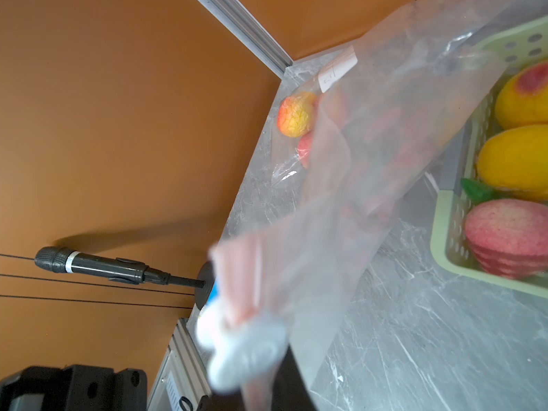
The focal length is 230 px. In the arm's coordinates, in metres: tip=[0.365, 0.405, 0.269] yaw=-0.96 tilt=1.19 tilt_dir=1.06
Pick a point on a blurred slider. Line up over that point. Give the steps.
Blurred slider: at (244, 341)
Where the gripper would land: (261, 331)
Offset right in the picture ≈ 0.011 m, after correcting for the viewing angle (in raw pixels, the point is left of the landing spot)
Offset up in the picture ≈ -0.004 m
Picture right, in the arm's axes = (cos(yaw), sin(yaw)) = (cos(-0.96), sin(-0.96)) = (0.574, -0.819)
Picture up, in the arm's axes = (-sin(yaw), cos(yaw)) = (0.819, 0.574)
Move = offset right × picture right + offset up × picture up = 0.011 × (0.574, -0.819) + (-0.004) × (0.819, 0.574) = (0.003, -0.011) m
New position = tip + move = (0.365, 0.405) + (0.003, -0.011) = (0.368, 0.394) m
Distance to move = √(0.003² + (-0.011)²) = 0.011 m
Lined up to begin with (within 0.02 m)? 0.011 < 0.02, so yes
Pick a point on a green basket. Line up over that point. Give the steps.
Green basket: at (453, 212)
Where the gripper would land: (261, 331)
Offset right in the picture ≈ 0.058 m
Offset up in the picture ≈ 0.090 m
Picture right, in the arm's axes = (cos(yaw), sin(yaw)) = (cos(-0.96), sin(-0.96)) = (0.574, -0.819)
Picture up, in the arm's axes = (-sin(yaw), cos(yaw)) = (0.819, 0.574)
Move = offset right × picture right + offset up × picture up = 0.058 × (0.574, -0.819) + 0.090 × (0.819, 0.574) = (0.107, 0.004) m
New position = tip + move = (0.365, 0.405) + (0.107, 0.004) = (0.472, 0.409) m
Distance to move = √(0.107² + 0.004²) = 0.107 m
Lined up to begin with (within 0.02 m)? 0.107 ≥ 0.02, so no
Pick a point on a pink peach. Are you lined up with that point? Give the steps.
Pink peach: at (517, 240)
Where the gripper would land: (261, 331)
Offset right in the picture ≈ 0.086 m
Offset up in the picture ≈ 0.062 m
Picture right, in the arm's axes = (cos(yaw), sin(yaw)) = (cos(-0.96), sin(-0.96)) = (0.574, -0.819)
Picture up, in the arm's axes = (-sin(yaw), cos(yaw)) = (0.819, 0.574)
Move = offset right × picture right + offset up × picture up = 0.086 × (0.574, -0.819) + 0.062 × (0.819, 0.574) = (0.100, -0.035) m
New position = tip + move = (0.365, 0.405) + (0.100, -0.035) = (0.465, 0.370) m
Distance to move = √(0.100² + (-0.035)²) = 0.106 m
Lined up (within 0.02 m)? 0.106 ≥ 0.02, so no
